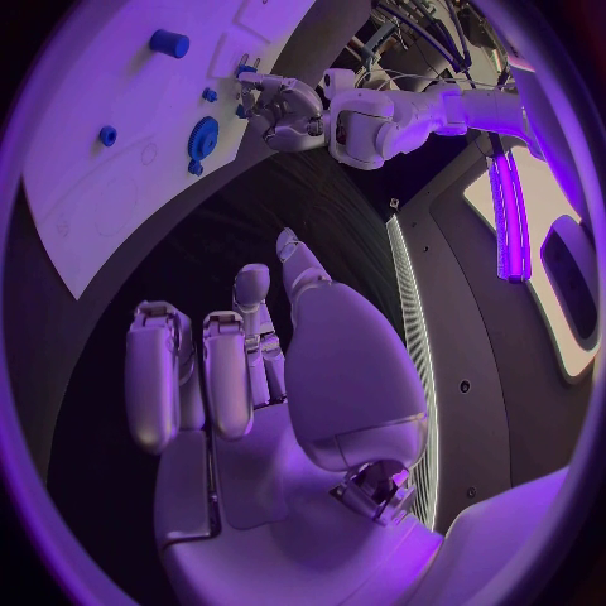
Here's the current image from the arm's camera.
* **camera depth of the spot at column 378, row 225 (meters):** 2.41
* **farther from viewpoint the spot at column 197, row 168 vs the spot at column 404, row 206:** spot at column 404, row 206
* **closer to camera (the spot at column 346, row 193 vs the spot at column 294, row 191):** spot at column 294, row 191
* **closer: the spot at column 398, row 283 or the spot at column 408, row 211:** spot at column 398, row 283
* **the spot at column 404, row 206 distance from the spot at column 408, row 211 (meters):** 0.21
